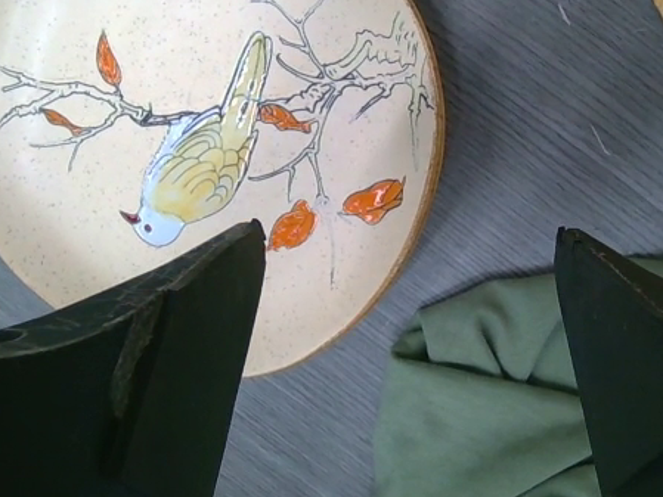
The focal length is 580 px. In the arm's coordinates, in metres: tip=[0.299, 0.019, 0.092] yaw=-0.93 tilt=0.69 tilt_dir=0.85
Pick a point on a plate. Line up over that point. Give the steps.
Plate: pixel (186, 59)
Spot straight below the gripper: (434, 193)
Offset right in the image ≈ -0.102 m
Offset up in the image ≈ 0.045 m
Image right, in the arm's axes = (cos(yaw), sin(yaw)) = (cos(-0.93), sin(-0.93)) = (0.598, -0.802)
Image up, in the arm's axes = (-sin(yaw), cos(yaw)) = (0.802, 0.598)
Move = offset right × image right + offset up × image up = -0.102 × (0.598, -0.802) + 0.045 × (0.802, 0.598) = (-0.025, 0.109) m
New position = tip + move = (0.299, 0.019) + (-0.025, 0.109) = (0.274, 0.128) m
Length of the move = √((-0.025)² + 0.109²) = 0.112 m
Lined up before moving (within 0.02 m)? 0.112 ≥ 0.02, so no
